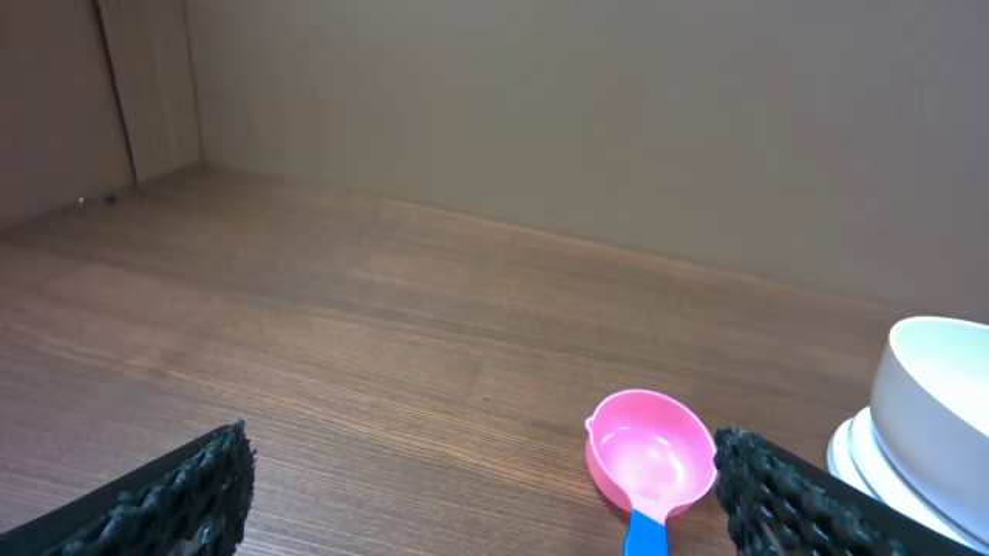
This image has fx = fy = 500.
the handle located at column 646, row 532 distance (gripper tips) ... 0.194 m
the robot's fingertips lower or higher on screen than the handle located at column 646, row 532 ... Higher
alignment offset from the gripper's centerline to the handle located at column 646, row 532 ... Right: 0.076 m, down: 0.150 m
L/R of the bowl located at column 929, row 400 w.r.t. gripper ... Right
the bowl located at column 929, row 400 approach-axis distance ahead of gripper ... 0.131 m
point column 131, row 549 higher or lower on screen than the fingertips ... Lower
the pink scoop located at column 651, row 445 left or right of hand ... Right
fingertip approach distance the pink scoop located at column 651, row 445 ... 0.169 m
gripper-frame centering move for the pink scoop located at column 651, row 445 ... Right: 0.100 m, down: 0.163 m
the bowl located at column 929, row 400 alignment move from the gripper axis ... Right: 0.223 m, down: 0.096 m
